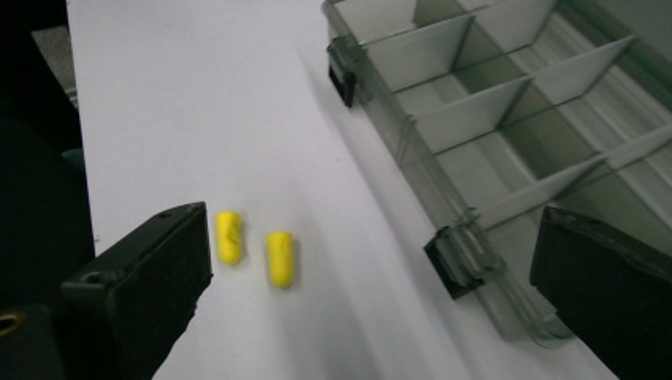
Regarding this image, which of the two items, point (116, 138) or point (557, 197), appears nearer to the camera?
point (557, 197)

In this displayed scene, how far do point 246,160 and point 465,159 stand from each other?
0.394 feet

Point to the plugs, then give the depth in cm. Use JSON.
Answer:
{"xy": [230, 236], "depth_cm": 16.1}

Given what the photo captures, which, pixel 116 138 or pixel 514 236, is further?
pixel 116 138

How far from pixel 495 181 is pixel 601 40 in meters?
0.096

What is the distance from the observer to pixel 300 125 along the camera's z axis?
0.202m

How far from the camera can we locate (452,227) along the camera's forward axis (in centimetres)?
13.7

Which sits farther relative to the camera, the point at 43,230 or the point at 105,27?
the point at 105,27

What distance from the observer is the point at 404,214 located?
0.176m

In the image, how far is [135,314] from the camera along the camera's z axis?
0.061 metres

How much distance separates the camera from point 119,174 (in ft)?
0.622

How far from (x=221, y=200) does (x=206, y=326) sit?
6.3cm

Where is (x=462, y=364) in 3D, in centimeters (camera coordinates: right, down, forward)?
(5.3, 7.4, 14.4)

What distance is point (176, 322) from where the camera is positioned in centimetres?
7.5

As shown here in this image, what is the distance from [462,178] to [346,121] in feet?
0.238

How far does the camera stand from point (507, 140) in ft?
0.616

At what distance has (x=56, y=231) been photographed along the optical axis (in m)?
0.216

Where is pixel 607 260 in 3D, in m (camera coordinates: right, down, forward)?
(0.054, 0.014, 0.068)

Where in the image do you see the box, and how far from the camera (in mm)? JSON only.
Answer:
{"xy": [507, 135], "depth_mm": 186}
